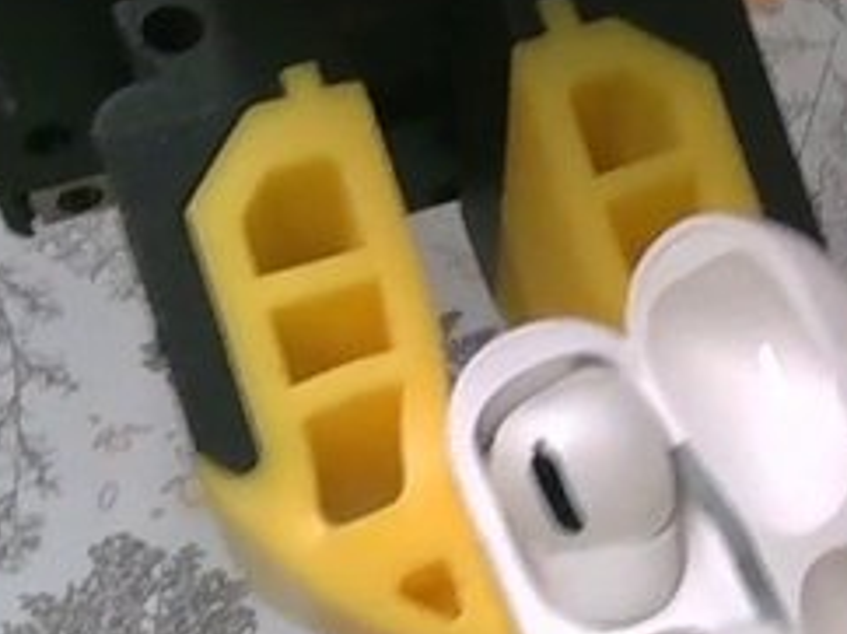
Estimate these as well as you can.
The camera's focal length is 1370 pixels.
[request] If the robot picked up the earbud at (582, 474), which horizontal direction would it need to carry it to reach the case at (838, 530)?
[reply] Right.
[request] So the gripper opens to 3cm. Is the earbud too wide for it? (Y/N)
[reply] N.
